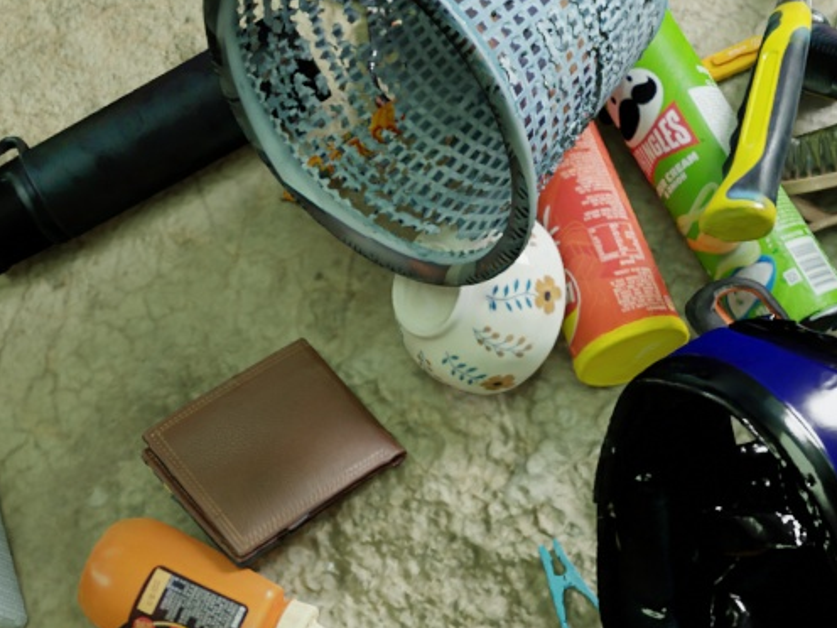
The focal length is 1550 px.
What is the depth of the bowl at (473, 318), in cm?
91.4
